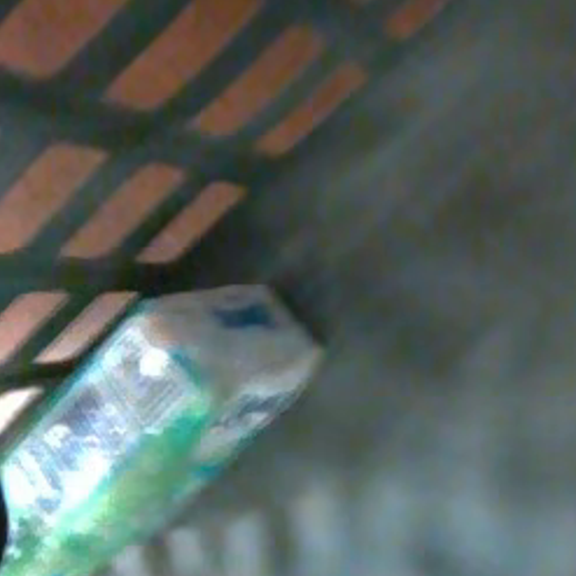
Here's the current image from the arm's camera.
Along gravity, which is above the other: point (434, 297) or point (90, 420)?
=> point (90, 420)
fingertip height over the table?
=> approx. 98 millimetres
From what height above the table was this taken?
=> approx. 188 millimetres
